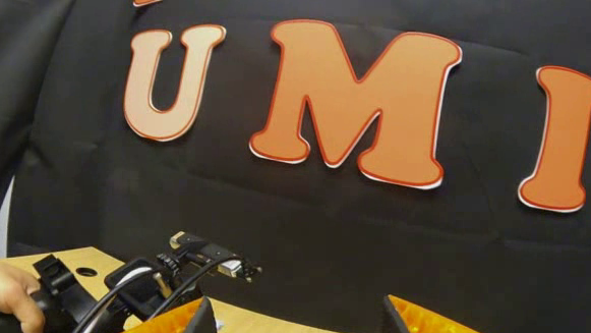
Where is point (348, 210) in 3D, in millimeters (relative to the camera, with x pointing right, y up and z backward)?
(96, -90, -577)

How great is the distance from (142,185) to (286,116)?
417 millimetres

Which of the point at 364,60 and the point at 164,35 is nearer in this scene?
the point at 364,60

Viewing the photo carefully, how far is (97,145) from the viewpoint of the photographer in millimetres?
766

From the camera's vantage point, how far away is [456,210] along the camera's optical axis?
0.51m

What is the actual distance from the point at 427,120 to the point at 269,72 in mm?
316

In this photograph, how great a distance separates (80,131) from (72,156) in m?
0.08

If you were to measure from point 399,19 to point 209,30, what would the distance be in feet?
1.36

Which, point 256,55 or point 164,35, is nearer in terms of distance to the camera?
point 256,55

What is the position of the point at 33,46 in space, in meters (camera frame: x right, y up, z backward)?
(-0.786, 0.405, -0.666)

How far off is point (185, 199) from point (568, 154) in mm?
783

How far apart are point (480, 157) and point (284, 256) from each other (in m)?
0.42

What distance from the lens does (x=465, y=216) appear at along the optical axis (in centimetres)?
50.2

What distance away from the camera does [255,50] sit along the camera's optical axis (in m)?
0.62

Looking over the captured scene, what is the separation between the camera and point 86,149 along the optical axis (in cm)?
76.4

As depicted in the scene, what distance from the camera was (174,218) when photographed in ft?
2.34

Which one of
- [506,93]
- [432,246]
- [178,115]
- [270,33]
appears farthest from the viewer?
[178,115]

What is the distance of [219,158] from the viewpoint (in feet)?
2.17

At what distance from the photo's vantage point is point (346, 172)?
0.57 metres

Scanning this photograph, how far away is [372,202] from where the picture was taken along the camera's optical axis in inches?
22.09

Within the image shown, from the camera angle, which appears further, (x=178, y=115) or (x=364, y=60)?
(x=178, y=115)

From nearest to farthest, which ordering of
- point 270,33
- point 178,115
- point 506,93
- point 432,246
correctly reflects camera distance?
point 506,93 → point 432,246 → point 270,33 → point 178,115

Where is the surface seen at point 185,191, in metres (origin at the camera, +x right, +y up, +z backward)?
(-0.246, -0.065, -0.698)
